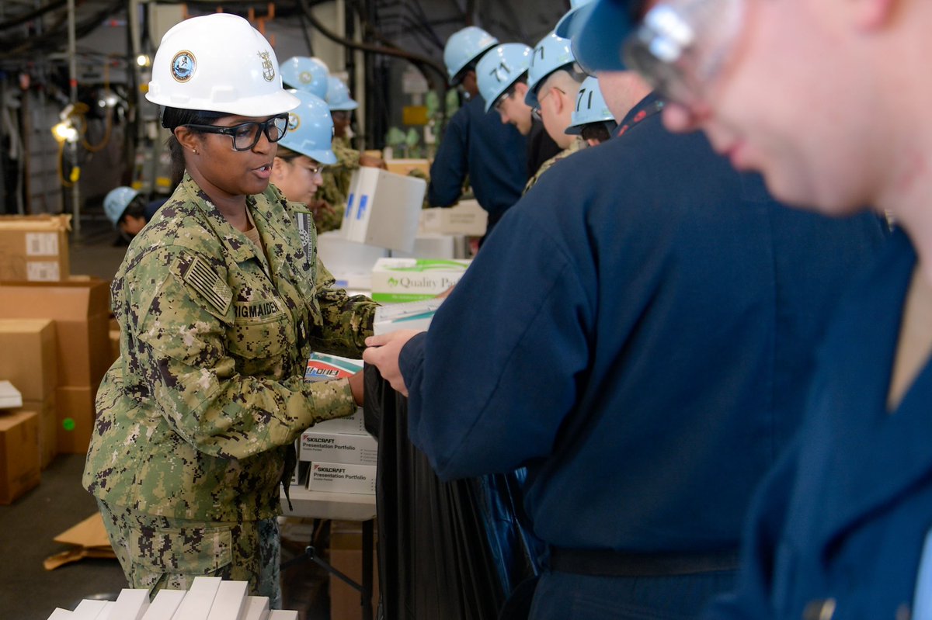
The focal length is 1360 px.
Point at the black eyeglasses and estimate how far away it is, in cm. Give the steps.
Location: (248, 131)
Opposite edges: (185, 126), (287, 129)
Apparent span = √((287 − 185)² + (129 − 126)²) = 102 px
Actual span ≈ 19.2 cm
Depth = focal length × actual span ÷ apparent span = 1360 × 19.2 ÷ 102 = 256.0 cm
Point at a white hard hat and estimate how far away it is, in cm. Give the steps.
Location: (218, 69)
Opposite edges: (157, 56), (297, 98)
Apparent span = √((297 − 157)² + (98 − 56)²) = 146 px
Actual span ≈ 27.5 cm
Depth = focal length × actual span ÷ apparent span = 1360 × 27.5 ÷ 146 = 256.2 cm
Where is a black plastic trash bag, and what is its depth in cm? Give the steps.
Location: (439, 527)
Opposite edges: (366, 367), (485, 618)
Apparent span = √((485 − 366)² + (618 − 367)²) = 278 px
Actual span ≈ 50.0 cm
Depth = focal length × actual span ÷ apparent span = 1360 × 50.0 ÷ 278 = 244.6 cm
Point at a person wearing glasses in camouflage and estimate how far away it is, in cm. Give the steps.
Location: (218, 330)
Opposite edges: (186, 587), (241, 19)
Apparent span = √((241 − 186)² + (587 − 19)²) = 571 px
Actual span ≈ 106.0 cm
Depth = focal length × actual span ÷ apparent span = 1360 × 106.0 ÷ 571 = 252.5 cm
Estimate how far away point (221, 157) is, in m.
2.53
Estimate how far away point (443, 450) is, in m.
2.02
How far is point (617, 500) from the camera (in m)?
2.00
